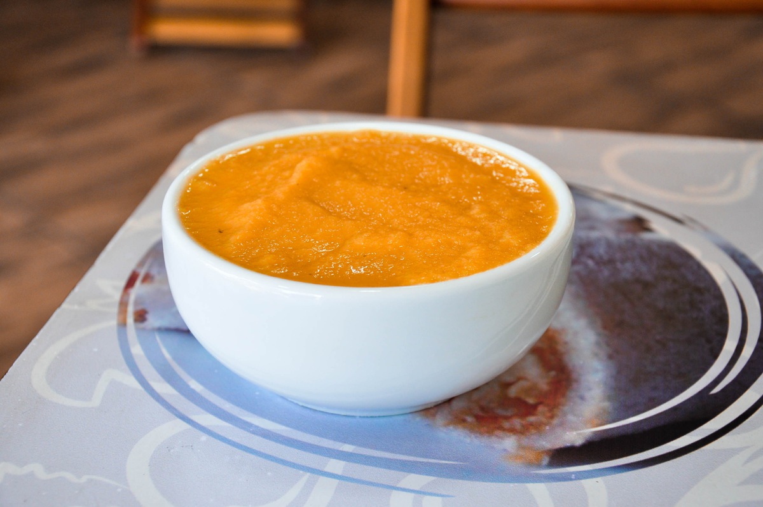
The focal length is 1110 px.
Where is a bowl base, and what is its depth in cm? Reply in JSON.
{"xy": [365, 411], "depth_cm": 35.2}
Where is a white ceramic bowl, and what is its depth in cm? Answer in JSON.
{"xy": [369, 320], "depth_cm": 31.5}
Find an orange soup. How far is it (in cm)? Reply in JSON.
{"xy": [369, 207], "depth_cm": 36.6}
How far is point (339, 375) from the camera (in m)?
0.327
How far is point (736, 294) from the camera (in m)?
0.423
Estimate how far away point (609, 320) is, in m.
0.409
